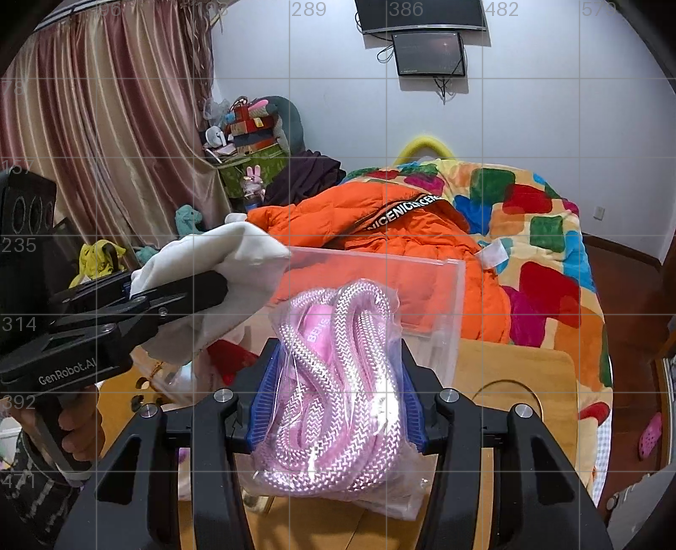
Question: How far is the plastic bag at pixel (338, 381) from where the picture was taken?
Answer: The depth of the plastic bag at pixel (338, 381) is 0.093m.

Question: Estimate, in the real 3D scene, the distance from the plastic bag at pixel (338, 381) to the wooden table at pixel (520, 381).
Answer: The distance separating the plastic bag at pixel (338, 381) and the wooden table at pixel (520, 381) is roughly 0.177m.

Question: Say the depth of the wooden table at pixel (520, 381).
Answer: Seen from the camera, the wooden table at pixel (520, 381) lies at a depth of 0.165m.

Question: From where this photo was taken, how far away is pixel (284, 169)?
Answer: The image puts pixel (284, 169) at a depth of 0.986m.

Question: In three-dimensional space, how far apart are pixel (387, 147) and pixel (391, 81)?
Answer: The vector from pixel (387, 147) to pixel (391, 81) has a length of 0.454m.

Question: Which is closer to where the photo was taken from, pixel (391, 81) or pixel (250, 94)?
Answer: Between pixel (391, 81) and pixel (250, 94), the lens is nearest to pixel (391, 81).

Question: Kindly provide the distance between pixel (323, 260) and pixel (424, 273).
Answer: A straight line from pixel (323, 260) to pixel (424, 273) would be 0.084m long.

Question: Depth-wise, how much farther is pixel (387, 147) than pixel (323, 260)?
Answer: Taking pixel (323, 260) as the reference, pixel (387, 147) is farther away by 1.314m.

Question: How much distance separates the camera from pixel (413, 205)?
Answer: Measured from the camera, pixel (413, 205) is 0.353m away.

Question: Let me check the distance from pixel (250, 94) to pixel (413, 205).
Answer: Measured point to point, pixel (250, 94) and pixel (413, 205) are 1.994m apart.

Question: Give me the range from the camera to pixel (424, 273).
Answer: The z-distance from the camera to pixel (424, 273) is 0.186m.

